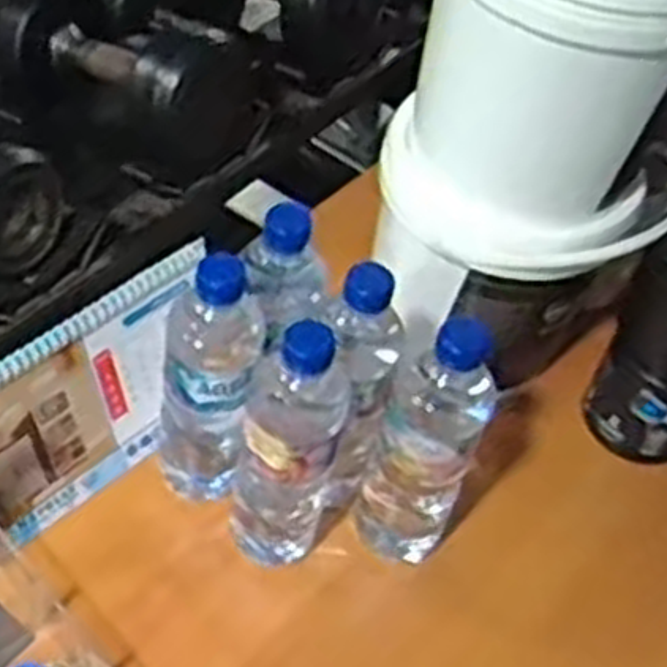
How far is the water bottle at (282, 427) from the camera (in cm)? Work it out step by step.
Endpoints: (319, 321), (259, 564)
Actual size ≈ 17.1 cm
Size in the image = √((319 − 259)² + (564 − 321)²) = 250 px
Focal length ≈ 1140 px
Distance from the camera = focal length × actual size / size in the image = 1140 × 17.1 / 250 = 78.0 cm
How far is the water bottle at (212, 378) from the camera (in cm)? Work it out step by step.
Endpoints: (226, 252), (198, 502)
Actual size ≈ 17.7 cm
Size in the image = √((226 − 198)² + (502 − 252)²) = 252 px
Distance from the camera = focal length × actual size / size in the image = 1140 × 17.7 / 252 = 80.1 cm
